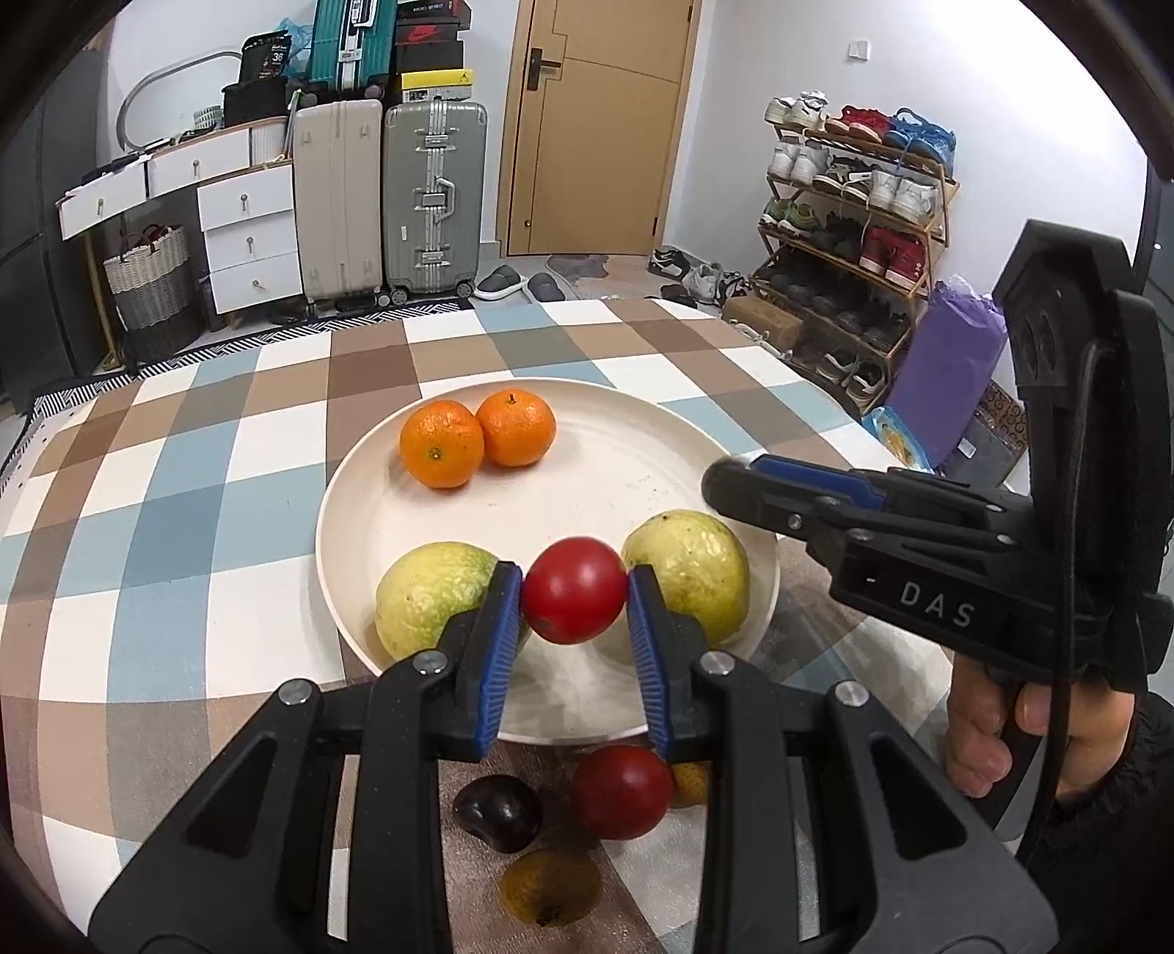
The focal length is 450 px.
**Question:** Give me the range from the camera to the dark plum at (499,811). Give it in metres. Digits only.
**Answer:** 0.120

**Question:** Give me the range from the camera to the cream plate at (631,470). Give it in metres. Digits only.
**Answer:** 0.292

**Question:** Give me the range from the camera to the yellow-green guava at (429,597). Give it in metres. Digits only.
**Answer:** 0.149

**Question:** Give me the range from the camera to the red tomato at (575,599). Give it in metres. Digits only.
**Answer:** 0.117

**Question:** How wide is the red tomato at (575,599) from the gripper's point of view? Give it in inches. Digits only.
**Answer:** 1.2

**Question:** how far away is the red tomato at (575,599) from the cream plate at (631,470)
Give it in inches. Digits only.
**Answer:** 7.2

